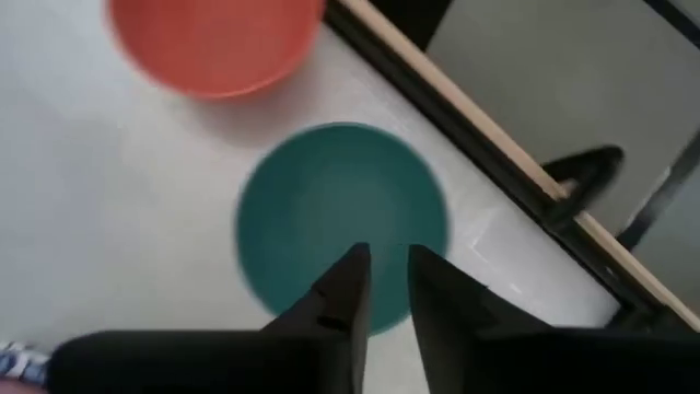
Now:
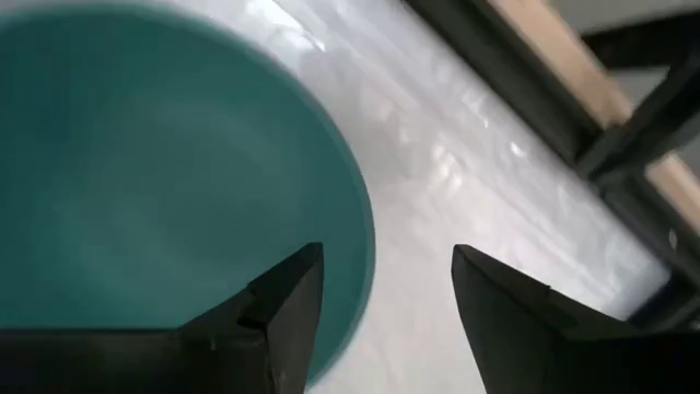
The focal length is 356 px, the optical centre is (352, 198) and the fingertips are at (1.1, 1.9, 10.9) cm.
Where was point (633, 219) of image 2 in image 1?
[581, 256]
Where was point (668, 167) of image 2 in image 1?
[588, 220]
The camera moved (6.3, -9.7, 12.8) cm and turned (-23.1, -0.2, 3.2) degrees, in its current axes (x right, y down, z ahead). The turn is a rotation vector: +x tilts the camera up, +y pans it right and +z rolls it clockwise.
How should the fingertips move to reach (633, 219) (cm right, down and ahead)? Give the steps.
Match in image 1: (581, 256)
Lens distortion: small
Corrected for the turn = (581, 256) rotated by (23.1, 0.2, -3.2) degrees = (587, 97)
Parallax in y = 97 - 219 = -122 px
Pixels from centre = 97 - 198 = -101 px
Depth = (focal length · move down - pixels from centre · move ahead) / parallax = (356 · (-9.7) - (-101) · 12.8) / (-122) = (-3453.2 - (-1292.8)) / (-122) = -2160.4 / (-122) = 17.7 cm
Right of the camera ≈ 14.2 cm
Down from the camera ≈ 1.1 cm
From the fingertips = (right, down, depth) - fingertips = (14.2, 1.1, 17.7) - (1.1, 1.9, 10.9) = (13.1, -0.8, 6.8) cm
Would closing now pinch that exact spot? no
